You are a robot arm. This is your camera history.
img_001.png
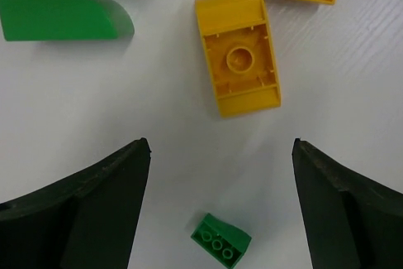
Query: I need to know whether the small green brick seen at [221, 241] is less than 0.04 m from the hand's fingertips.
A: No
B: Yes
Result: A
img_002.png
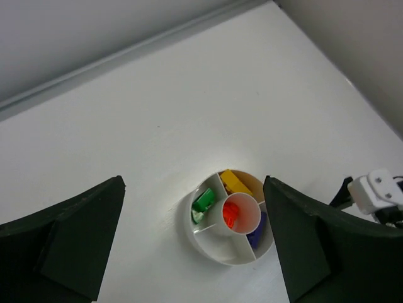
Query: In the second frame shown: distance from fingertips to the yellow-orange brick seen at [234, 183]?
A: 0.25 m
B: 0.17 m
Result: A
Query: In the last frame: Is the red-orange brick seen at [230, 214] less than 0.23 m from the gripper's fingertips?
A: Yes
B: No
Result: B
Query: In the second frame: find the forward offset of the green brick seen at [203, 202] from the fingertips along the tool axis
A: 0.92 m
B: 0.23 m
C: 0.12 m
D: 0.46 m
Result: C
